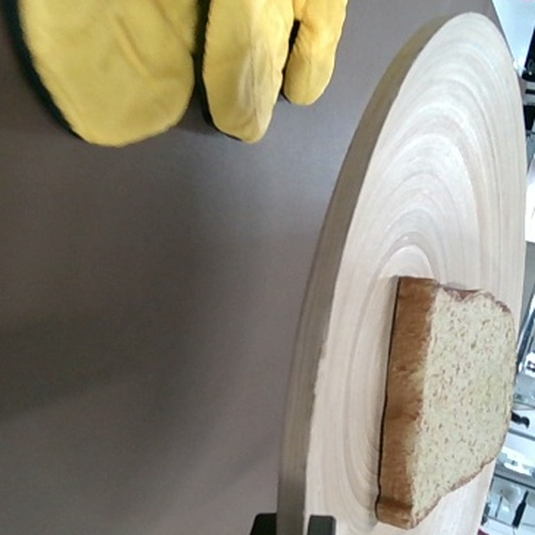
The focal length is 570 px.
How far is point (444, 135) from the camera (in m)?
0.243
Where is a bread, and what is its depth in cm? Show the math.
Position in the image: (452, 348)
Opposite edges: (436, 505), (460, 291)
Size in the image = √((460 − 436)² + (505 − 291)²) = 215 px
Physical size ≈ 10.6 cm
Distance from the camera = focal length × physical size ÷ size in the image = 570 × 10.6 ÷ 215 = 28.1 cm
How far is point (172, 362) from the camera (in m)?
0.333
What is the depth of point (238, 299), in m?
0.384
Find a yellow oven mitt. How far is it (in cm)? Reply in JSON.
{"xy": [110, 62], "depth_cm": 20.8}
